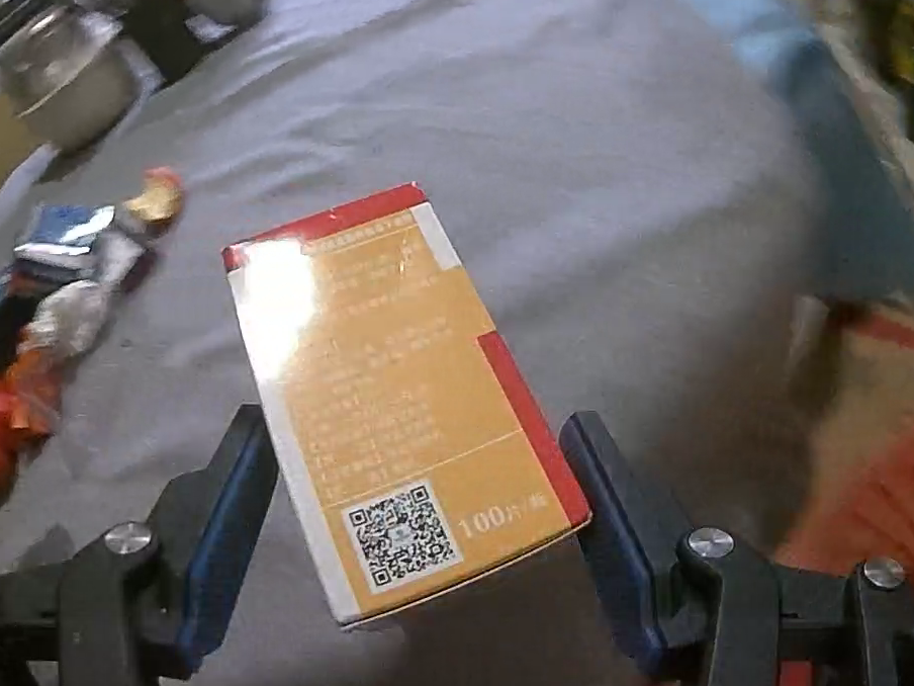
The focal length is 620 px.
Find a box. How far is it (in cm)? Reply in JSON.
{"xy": [427, 476], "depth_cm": 10.0}
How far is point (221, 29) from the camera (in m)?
0.693
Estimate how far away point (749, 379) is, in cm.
19.4
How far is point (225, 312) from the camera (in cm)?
32.1
